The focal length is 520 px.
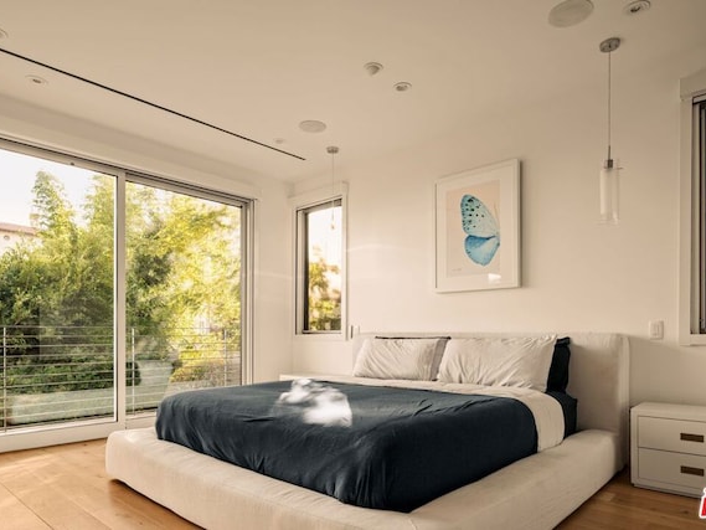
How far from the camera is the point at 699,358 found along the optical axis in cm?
297

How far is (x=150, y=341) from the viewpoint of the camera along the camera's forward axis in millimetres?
4564

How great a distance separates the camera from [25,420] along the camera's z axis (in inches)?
153

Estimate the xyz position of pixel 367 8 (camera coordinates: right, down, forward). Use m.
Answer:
(0.08, -1.31, 2.65)

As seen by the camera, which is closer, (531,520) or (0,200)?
(531,520)

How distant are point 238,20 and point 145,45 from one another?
2.06 ft

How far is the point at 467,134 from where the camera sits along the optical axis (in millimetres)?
4234

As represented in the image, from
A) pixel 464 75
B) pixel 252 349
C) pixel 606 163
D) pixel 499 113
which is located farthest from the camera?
pixel 252 349

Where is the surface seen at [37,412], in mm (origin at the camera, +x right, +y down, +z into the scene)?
(-2365, 1109, 3944)

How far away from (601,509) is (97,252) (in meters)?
3.96

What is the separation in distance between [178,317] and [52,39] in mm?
2514

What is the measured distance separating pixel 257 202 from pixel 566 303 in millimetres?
3204

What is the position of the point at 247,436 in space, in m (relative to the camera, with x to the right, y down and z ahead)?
(-0.49, 0.79, 2.40)

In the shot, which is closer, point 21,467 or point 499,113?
point 21,467

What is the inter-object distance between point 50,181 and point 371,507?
3.64 metres

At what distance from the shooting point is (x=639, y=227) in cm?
326

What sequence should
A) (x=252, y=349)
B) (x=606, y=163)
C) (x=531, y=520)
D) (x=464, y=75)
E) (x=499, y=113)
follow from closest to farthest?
1. (x=531, y=520)
2. (x=606, y=163)
3. (x=464, y=75)
4. (x=499, y=113)
5. (x=252, y=349)

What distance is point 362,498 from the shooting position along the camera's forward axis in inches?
73.3

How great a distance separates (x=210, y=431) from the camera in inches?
103

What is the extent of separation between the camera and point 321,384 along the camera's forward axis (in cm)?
350

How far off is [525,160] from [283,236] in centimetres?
274

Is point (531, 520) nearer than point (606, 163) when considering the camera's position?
Yes

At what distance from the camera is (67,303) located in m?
4.10
